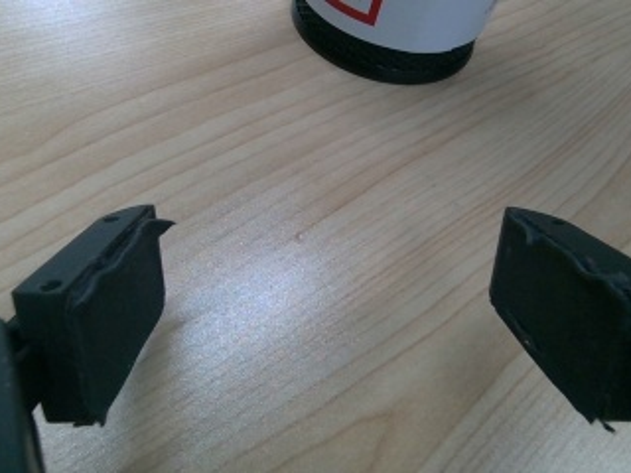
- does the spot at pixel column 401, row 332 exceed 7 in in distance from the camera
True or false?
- false
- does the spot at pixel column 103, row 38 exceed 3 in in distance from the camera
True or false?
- true
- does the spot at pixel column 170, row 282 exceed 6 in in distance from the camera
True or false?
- false
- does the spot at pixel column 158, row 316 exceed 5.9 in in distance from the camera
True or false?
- false
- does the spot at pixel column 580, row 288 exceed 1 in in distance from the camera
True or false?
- true
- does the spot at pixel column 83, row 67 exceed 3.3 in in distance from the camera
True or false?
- true
